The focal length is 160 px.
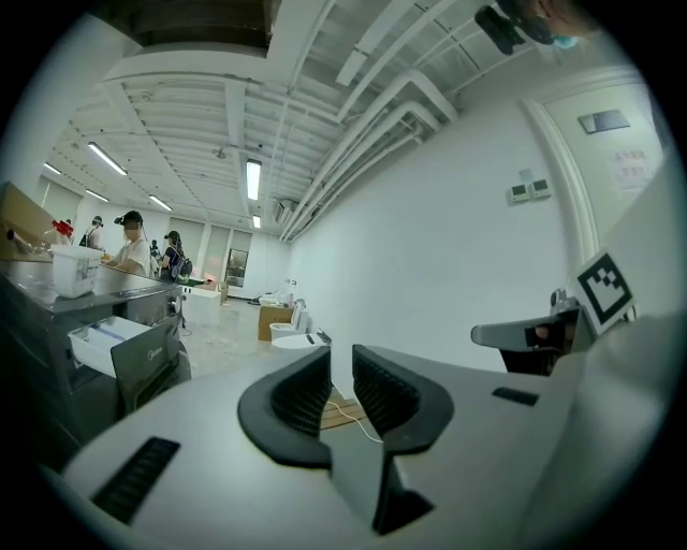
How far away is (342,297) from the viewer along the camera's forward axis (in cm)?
186.7

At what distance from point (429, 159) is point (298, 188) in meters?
2.414

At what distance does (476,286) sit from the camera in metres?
0.679

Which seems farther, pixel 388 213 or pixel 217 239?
pixel 217 239

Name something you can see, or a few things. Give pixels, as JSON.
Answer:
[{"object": "drawer", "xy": [108, 342]}]

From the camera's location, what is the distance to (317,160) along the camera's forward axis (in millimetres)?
2011

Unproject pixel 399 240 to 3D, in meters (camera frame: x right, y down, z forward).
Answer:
(0.460, -0.238, 1.230)

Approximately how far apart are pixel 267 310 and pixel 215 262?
11.367 ft

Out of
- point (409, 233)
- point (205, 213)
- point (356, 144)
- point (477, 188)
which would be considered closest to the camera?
point (477, 188)

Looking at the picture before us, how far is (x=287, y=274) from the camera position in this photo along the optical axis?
4965 mm

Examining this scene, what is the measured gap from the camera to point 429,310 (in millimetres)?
895

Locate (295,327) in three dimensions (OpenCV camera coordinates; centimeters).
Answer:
(-73.9, 91.9, 248.0)

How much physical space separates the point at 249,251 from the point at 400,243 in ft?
15.486

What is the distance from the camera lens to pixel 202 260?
14.136 ft

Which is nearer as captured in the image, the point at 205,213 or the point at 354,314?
the point at 354,314

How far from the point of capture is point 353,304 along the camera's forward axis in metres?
1.643

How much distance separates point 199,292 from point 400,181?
377.4cm

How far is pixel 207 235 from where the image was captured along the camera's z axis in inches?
170.93
